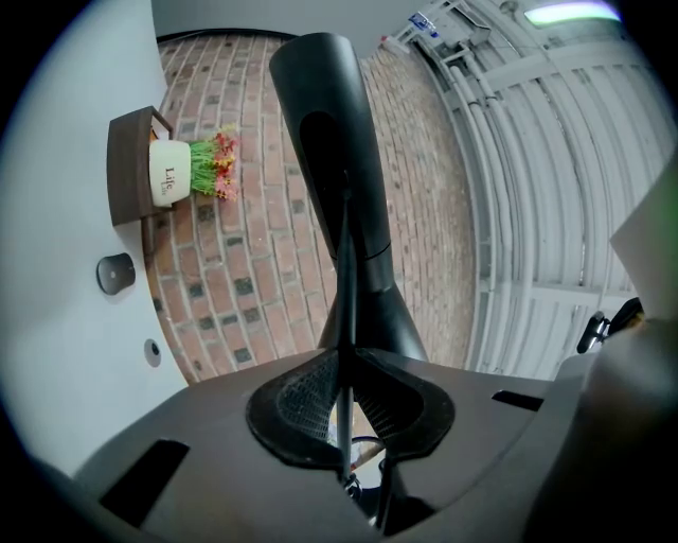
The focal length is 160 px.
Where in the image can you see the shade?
[340,159]

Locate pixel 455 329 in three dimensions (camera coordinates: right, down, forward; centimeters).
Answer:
(78.1, 42.9, 95.8)

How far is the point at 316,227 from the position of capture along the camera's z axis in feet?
1.415

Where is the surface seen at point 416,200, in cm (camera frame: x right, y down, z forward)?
(32.4, -29.8, 64.6)

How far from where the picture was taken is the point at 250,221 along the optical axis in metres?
0.345

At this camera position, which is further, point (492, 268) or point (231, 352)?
point (492, 268)

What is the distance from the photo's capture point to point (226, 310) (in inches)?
12.88

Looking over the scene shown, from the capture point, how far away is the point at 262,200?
0.355 meters

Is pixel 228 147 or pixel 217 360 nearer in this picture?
pixel 228 147

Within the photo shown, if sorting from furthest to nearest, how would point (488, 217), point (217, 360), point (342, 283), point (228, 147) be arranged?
point (488, 217), point (217, 360), point (228, 147), point (342, 283)

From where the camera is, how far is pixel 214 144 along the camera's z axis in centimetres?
21.5

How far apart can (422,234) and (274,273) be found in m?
0.622

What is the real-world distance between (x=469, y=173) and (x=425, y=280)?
1070 mm

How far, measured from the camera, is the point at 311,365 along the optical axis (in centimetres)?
7.8

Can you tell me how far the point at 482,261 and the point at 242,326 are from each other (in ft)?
5.386

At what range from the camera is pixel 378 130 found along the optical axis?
0.524m

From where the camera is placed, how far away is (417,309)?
2.268ft

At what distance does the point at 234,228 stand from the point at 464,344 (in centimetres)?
170.4

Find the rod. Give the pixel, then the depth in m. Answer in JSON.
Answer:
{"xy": [344, 349], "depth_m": 0.101}
